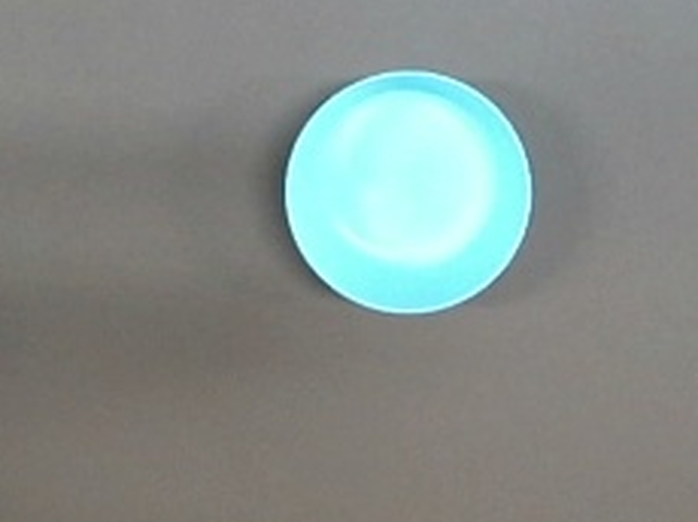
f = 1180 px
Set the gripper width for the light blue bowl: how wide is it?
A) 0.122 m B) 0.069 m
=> A) 0.122 m
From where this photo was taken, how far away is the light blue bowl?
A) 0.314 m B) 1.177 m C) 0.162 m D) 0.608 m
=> D) 0.608 m
